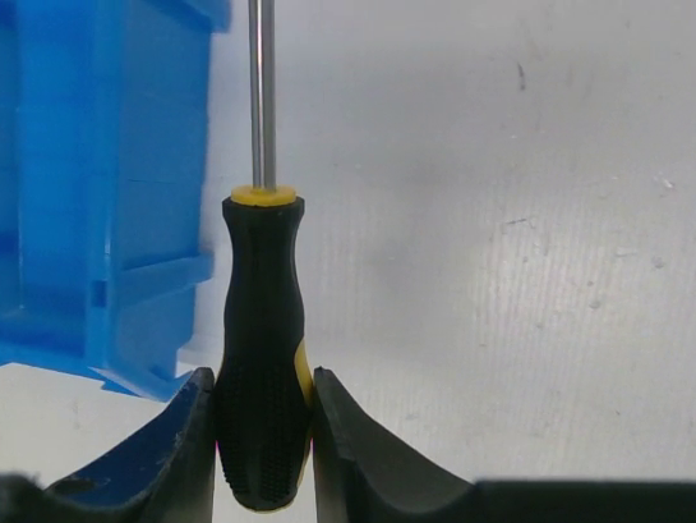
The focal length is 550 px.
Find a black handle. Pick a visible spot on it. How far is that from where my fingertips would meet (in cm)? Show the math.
Where the fingertips would meet: at (268, 378), depth ~ 14.9 cm
Black handle: at (261, 345), depth ~ 12.6 cm
Ahead = object depth - fingertip depth = 12.6 - 14.9 = -2.3 cm
Right of the fingertips ~ -0.1 cm
Down from the fingertips ~ -1.0 cm
Total distance = sqrt(ahead**2 + right**2 + down**2) = sqrt((-2.3)**2 + (-0.1)**2 + (-1.0)**2) = 2.5 cm
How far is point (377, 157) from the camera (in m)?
0.288
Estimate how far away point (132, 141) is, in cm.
22.9
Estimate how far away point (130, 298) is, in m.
0.239
